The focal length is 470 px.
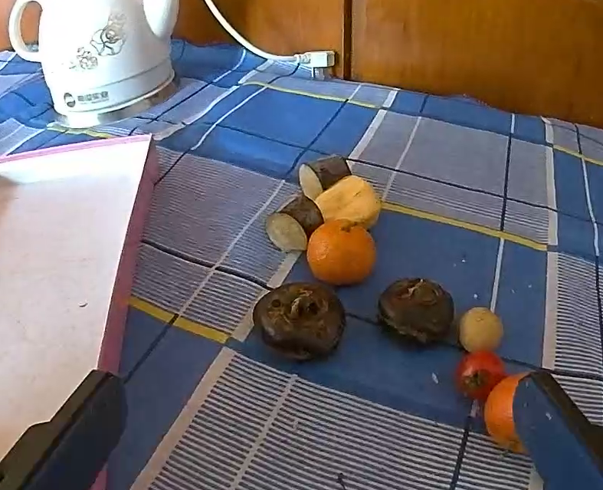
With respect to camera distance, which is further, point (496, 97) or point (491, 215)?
point (496, 97)

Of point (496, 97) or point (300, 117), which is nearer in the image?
point (300, 117)

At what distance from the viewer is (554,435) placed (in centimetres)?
8.0

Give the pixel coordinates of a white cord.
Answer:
(206, 0)

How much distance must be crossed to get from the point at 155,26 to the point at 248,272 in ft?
1.02

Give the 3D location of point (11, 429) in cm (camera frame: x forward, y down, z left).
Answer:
(20.3, 9.9, 15.6)

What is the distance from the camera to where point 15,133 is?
0.47 meters

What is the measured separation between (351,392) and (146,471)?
110 mm

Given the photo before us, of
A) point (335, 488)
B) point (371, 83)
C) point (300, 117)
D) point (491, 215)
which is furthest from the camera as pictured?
point (371, 83)

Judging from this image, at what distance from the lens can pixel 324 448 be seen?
0.21m

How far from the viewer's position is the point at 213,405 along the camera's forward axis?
22.7 centimetres

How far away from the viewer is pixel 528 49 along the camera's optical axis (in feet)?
1.46

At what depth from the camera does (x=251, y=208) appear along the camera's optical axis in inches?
13.71

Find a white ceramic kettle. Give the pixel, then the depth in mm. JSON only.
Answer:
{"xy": [99, 44], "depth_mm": 411}

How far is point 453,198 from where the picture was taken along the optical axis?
1.171 ft

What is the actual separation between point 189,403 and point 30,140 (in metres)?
0.38

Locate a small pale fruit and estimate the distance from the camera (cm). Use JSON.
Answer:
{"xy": [480, 330], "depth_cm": 24.0}

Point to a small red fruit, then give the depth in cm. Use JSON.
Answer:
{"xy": [477, 373], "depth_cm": 22.0}

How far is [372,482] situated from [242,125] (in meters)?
0.34

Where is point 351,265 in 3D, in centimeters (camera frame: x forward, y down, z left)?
(27.7, 1.2, -2.9)

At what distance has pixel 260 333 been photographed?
0.26 metres

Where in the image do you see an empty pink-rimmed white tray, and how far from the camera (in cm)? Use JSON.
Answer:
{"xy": [132, 228], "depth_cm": 29.3}
